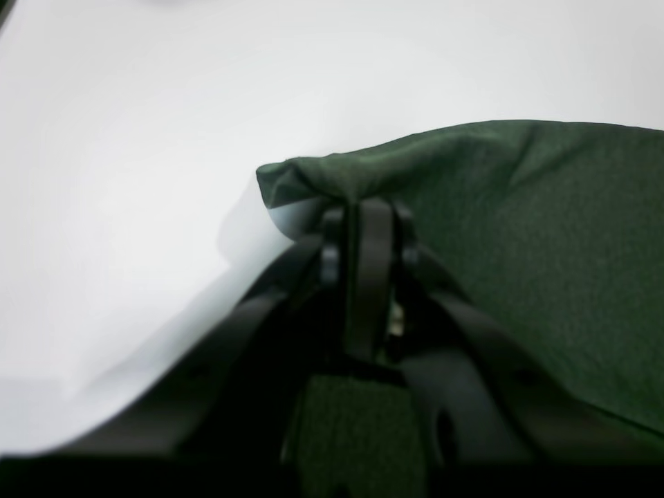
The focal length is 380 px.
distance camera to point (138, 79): 17 centimetres
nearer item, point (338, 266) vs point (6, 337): Point (338, 266)
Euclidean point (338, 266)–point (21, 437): 13 centimetres
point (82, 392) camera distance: 15 centimetres
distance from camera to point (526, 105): 21 centimetres
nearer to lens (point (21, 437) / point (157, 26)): Point (21, 437)
